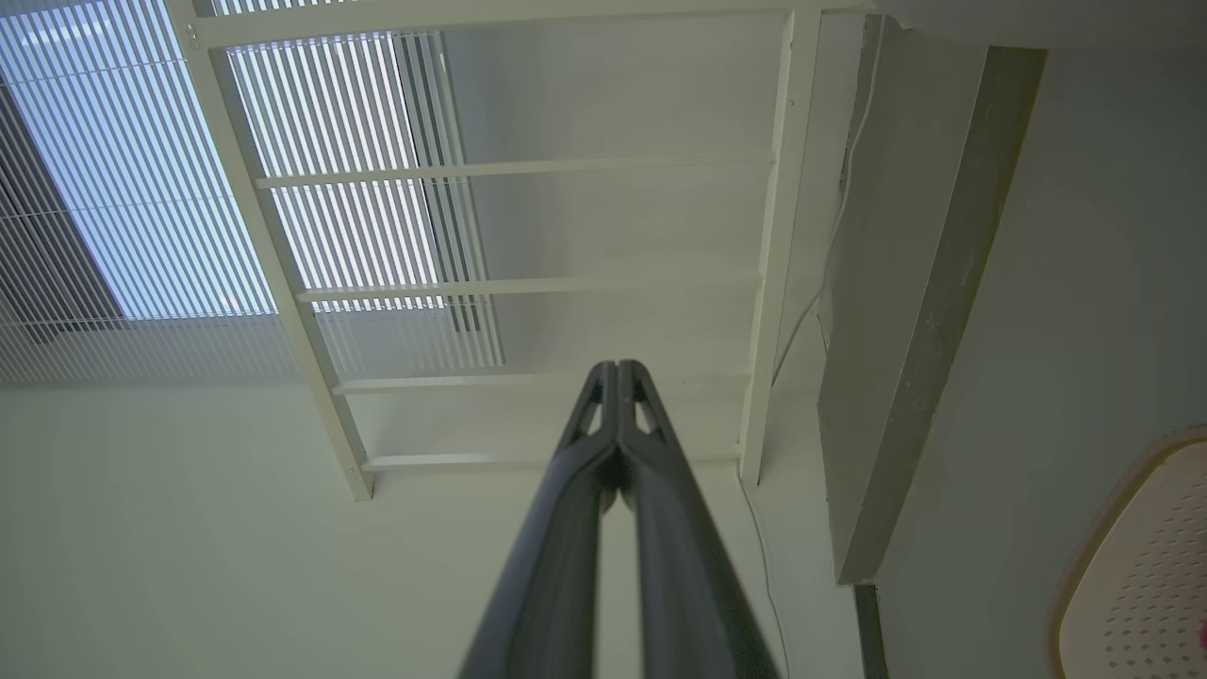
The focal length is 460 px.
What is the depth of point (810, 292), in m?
0.955
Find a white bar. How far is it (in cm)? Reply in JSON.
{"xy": [760, 157], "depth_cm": 66.4}
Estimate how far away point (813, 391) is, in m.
1.005
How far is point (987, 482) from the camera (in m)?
0.601
